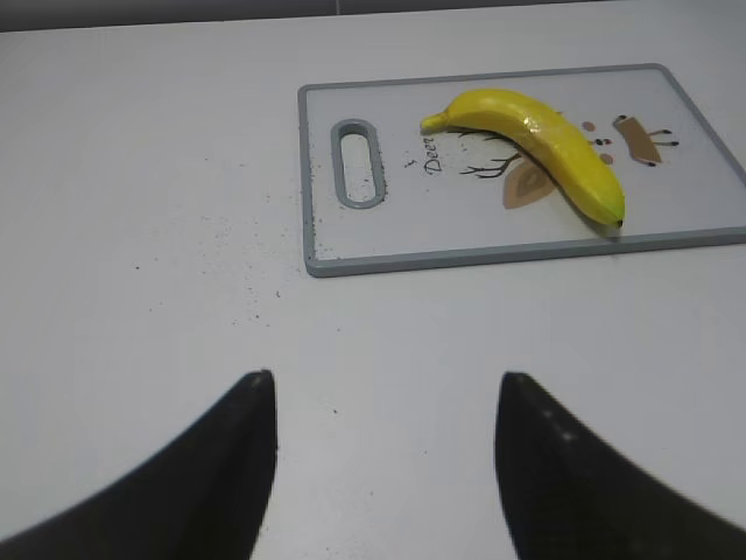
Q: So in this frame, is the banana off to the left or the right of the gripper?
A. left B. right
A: B
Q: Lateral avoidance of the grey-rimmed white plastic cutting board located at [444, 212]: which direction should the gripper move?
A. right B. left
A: B
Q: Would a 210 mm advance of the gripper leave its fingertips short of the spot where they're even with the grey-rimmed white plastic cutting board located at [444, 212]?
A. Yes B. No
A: A
